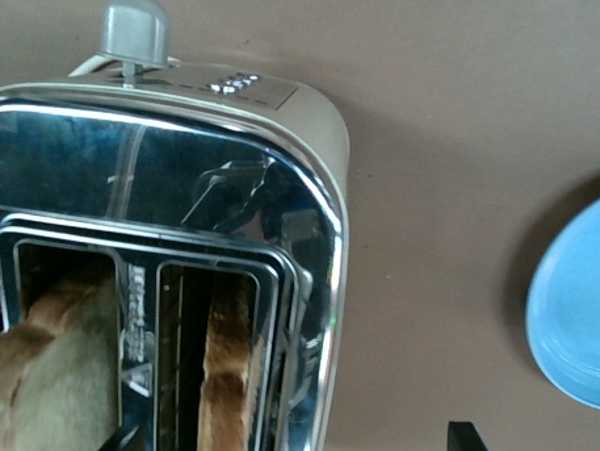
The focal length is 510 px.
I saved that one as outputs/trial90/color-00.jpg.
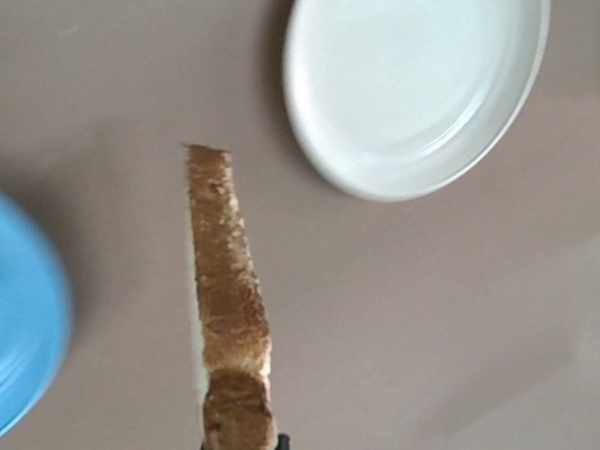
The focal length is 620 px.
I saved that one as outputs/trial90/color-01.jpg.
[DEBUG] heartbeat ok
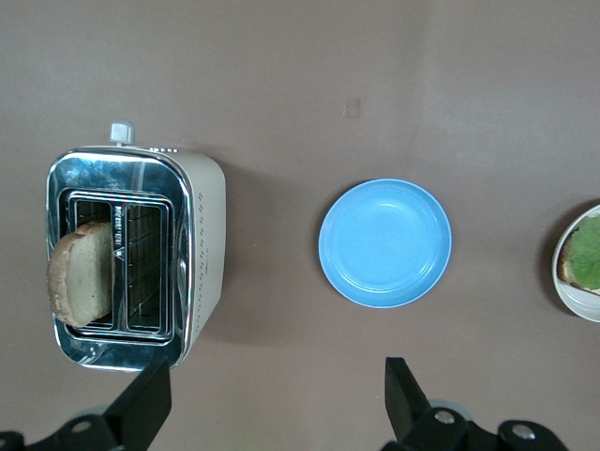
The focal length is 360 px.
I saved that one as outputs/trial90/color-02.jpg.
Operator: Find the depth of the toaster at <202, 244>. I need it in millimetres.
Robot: About 413 mm.
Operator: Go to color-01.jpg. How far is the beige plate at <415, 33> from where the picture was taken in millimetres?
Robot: It's roughly 401 mm from the lens.
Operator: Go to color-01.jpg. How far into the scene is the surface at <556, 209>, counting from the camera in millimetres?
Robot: Somewhere near 562 mm.
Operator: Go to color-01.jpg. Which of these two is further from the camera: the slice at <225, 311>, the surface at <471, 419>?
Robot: The surface at <471, 419>, I'd say.
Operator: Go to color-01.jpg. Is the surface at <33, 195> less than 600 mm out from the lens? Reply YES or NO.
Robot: YES
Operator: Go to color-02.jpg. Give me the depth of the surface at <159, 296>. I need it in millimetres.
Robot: 390 mm.
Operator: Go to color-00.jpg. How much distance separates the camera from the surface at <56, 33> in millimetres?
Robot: I'd estimate 337 mm.
